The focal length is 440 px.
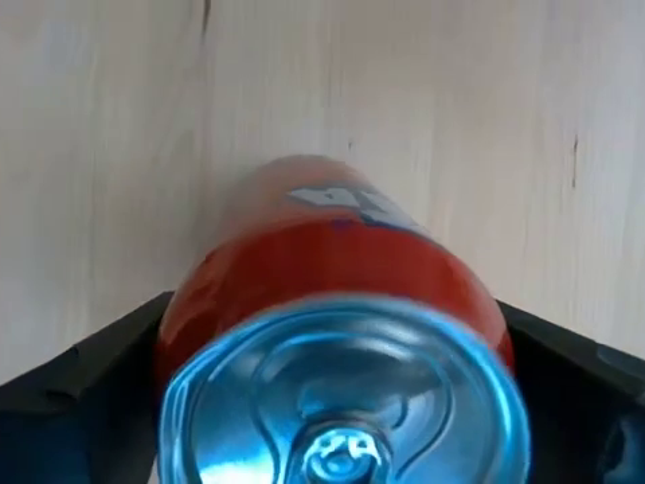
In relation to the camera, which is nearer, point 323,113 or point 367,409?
point 367,409

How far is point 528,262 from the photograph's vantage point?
20.0 cm

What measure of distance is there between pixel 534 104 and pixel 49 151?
20.1cm

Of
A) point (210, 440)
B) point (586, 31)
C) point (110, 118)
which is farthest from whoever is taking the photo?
point (586, 31)

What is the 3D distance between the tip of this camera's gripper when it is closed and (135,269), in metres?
0.097

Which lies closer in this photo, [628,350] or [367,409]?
[367,409]

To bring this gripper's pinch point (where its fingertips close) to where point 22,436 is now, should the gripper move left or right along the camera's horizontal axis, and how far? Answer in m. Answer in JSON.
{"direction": "left", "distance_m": 0.032}

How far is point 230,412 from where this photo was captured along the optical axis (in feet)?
0.206

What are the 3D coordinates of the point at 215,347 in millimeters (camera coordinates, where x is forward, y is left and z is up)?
(59, 15, -15)

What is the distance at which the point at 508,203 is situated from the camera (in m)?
0.196

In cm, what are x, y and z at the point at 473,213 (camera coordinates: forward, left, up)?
(19.3, -6.4, 1.2)

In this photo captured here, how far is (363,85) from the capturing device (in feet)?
0.589

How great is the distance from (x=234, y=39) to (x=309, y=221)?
0.129 m

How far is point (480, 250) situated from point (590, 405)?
0.131 metres

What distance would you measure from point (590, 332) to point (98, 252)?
218mm

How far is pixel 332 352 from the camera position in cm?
6.2

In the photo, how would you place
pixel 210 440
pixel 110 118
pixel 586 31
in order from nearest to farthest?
pixel 210 440, pixel 110 118, pixel 586 31

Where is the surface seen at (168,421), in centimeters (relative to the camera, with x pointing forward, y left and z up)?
(6.1, 2.2, -2.6)

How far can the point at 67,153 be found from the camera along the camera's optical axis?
0.528 ft

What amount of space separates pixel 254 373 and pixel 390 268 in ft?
0.081

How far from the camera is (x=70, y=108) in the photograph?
0.524 ft

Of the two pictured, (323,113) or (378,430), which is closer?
(378,430)

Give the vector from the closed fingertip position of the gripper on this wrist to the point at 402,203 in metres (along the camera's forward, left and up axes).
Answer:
(0.078, -0.033, 0.035)

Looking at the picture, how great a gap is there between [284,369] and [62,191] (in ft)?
0.474

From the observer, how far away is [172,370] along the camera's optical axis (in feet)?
0.205

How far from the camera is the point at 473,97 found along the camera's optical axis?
0.188 m

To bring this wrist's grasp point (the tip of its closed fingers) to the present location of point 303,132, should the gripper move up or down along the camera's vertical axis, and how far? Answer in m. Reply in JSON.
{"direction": "up", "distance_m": 0.063}
